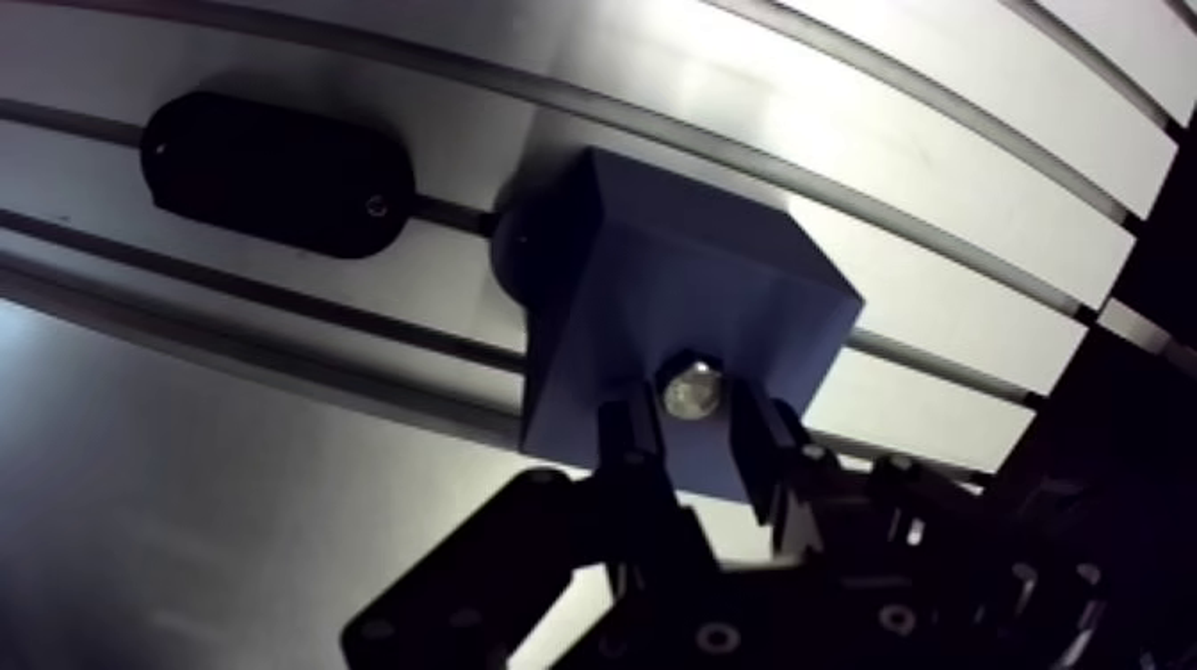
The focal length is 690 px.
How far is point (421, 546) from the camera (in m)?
0.293
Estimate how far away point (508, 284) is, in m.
0.229
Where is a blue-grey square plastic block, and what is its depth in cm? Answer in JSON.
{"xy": [654, 268], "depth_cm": 16.7}
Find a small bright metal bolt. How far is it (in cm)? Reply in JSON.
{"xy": [692, 391], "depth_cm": 17.8}
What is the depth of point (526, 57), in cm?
20.4
